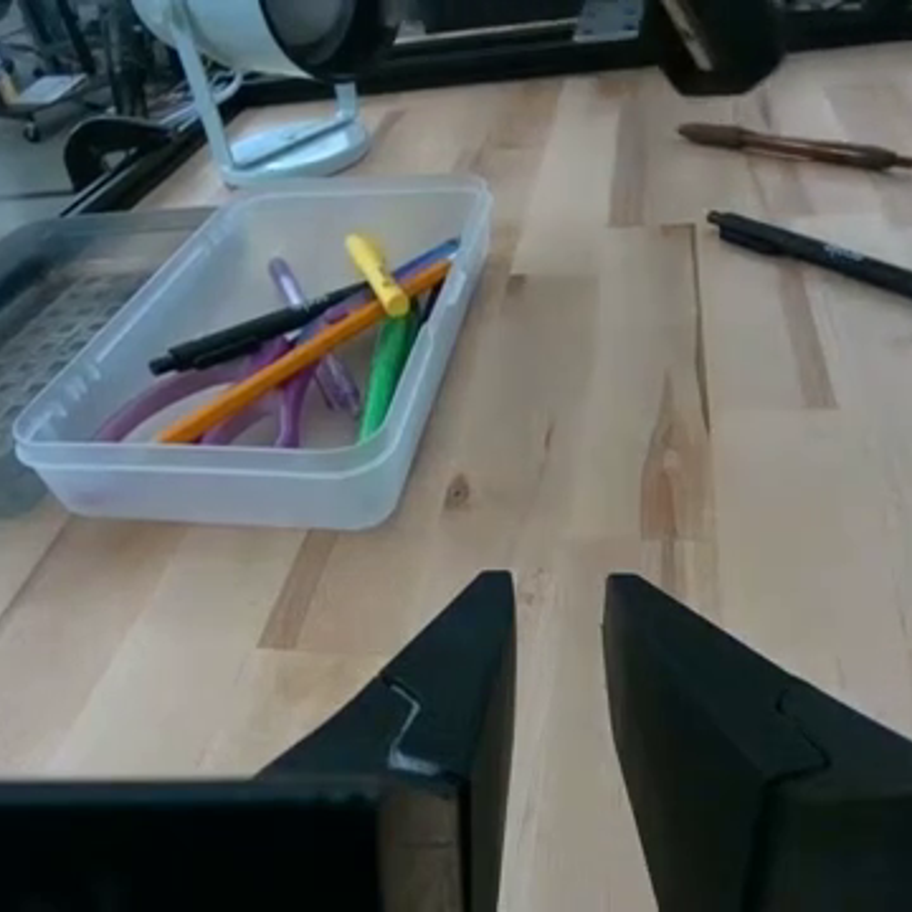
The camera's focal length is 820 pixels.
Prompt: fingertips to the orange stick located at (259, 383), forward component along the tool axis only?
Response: Approximately 19.1 cm.

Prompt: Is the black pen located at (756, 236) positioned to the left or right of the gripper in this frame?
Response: Going by the photo, right.

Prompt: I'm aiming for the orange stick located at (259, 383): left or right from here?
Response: From what I can see, left.

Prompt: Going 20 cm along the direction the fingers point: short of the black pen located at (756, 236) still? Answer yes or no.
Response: yes

